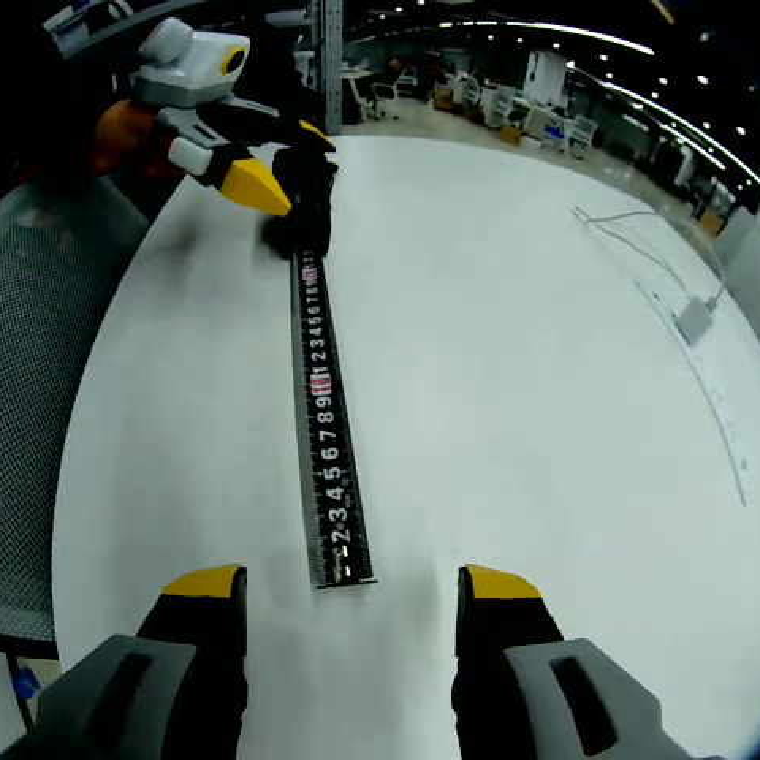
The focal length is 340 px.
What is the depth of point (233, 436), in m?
0.169
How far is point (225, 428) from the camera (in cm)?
17.1
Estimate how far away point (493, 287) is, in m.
0.224
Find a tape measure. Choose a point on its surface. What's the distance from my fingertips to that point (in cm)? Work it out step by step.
Where the fingertips would meet: pixel (363, 555), depth: about 12.5 cm
Tape measure: pixel (333, 502), depth: about 13.8 cm
Ahead = object depth - fingertip depth = 13.8 - 12.5 = 1.3 cm
Right of the fingertips: about -1.3 cm
Down from the fingertips: about -1.9 cm
Total distance = sqrt(ahead^2 + right^2 + down^2) = sqrt(1.3^2 + (-1.3)^2 + (-1.9)^2) = 2.6 cm
